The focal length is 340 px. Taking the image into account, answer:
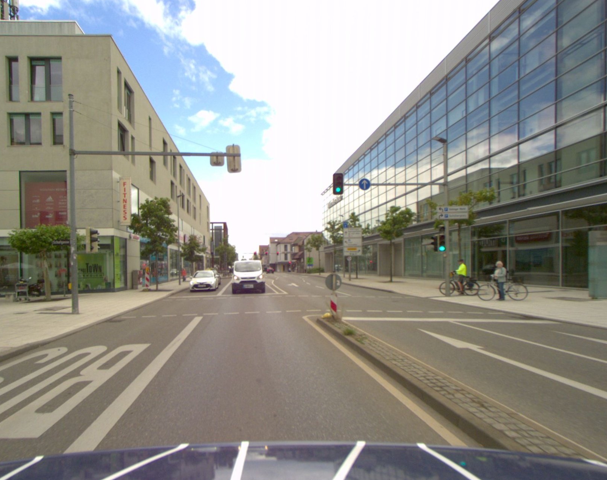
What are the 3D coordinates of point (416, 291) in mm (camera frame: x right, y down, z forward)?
(6336, 3125, 21400)

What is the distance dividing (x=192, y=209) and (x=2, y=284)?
3303cm

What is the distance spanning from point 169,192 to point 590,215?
111 feet

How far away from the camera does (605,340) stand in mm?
9001

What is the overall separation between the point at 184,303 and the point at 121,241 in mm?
9659

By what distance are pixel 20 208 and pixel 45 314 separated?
1262 centimetres

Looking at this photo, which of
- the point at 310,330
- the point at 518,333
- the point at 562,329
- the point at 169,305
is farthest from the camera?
the point at 169,305

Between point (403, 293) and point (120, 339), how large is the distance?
17011mm

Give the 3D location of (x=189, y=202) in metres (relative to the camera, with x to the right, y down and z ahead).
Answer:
(-17.62, -5.68, 50.17)

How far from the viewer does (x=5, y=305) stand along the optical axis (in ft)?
49.1

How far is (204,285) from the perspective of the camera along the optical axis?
71.7 ft

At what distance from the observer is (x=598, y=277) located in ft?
51.6

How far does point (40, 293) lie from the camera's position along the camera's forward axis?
18.3m

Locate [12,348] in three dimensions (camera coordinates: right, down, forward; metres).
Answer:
(-6.32, 2.31, 6.29)

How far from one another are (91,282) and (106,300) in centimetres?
593

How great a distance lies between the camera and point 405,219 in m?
30.7

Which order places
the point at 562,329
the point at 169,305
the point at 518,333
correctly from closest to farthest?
the point at 518,333
the point at 562,329
the point at 169,305

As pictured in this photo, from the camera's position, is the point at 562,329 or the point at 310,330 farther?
the point at 562,329

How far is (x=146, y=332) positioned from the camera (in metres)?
8.54

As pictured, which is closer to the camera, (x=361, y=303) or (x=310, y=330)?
(x=310, y=330)

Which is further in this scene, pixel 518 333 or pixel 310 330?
pixel 518 333

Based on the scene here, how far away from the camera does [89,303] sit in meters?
14.8

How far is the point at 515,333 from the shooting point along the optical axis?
942cm
